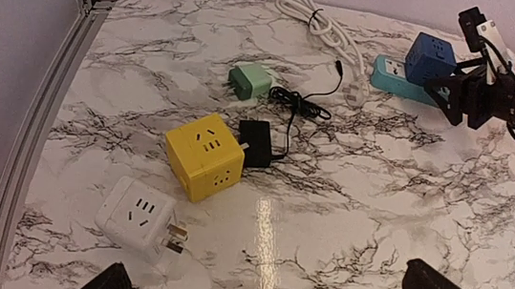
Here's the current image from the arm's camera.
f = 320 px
Which direction, right or left, in the image should the teal strip be carried to place it onto the black adapter at <258, 141>?
left
Horizontally speaking, is the green adapter at <251, 82> between the blue cube at <430, 57> and the left edge of the image?
yes
If you cropped inward from the right edge of this photo, which would be cut off first, the teal strip or the yellow cube socket?
the teal strip
Does moving the yellow cube socket a short way to the left in the image take it farther from the blue cube at <430, 57>?
yes
If you counted objects on each side of the photo's vertical midline, which side's count, left or right, would include the white cube at <139, 218>?
left
If this image were projected onto a thin screen and watched from behind the screen, would the white cube at <139, 218> appear to the left or right of the black adapter at <258, 141>?
right
